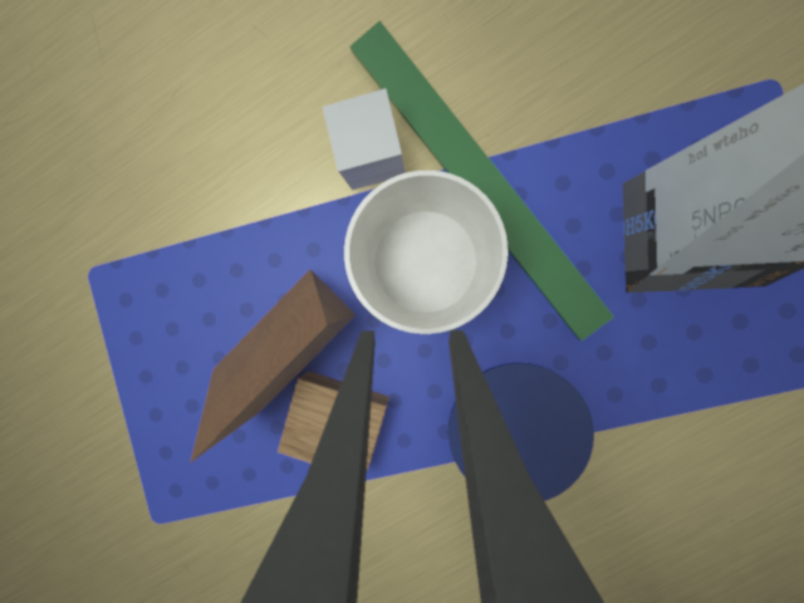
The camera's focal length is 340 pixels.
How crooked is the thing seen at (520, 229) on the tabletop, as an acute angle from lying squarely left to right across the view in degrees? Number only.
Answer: 52
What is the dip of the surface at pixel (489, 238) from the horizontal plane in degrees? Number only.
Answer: 86
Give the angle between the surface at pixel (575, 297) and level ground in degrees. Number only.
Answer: 0
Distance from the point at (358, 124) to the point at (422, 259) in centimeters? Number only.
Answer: 9.7
